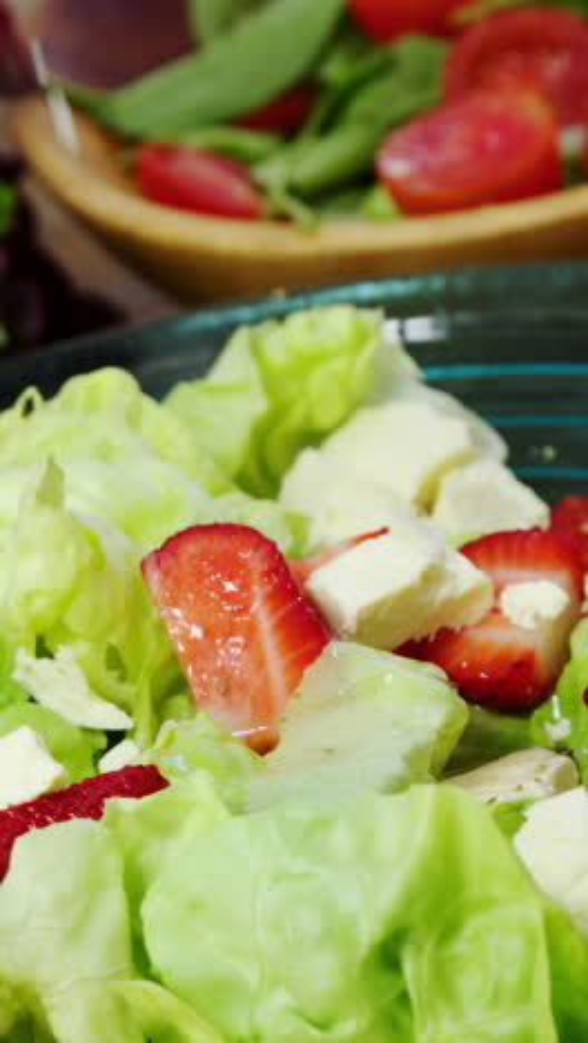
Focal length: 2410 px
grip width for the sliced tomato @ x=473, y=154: 2.5 cm.
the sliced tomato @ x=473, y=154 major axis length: 4.2 cm.
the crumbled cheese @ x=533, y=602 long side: 1.0 cm.
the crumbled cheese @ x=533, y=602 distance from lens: 35.5 cm.
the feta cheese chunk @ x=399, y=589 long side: 2.6 cm.
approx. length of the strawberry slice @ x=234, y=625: 3.2 cm.
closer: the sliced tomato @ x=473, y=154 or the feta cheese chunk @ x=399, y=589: The feta cheese chunk.
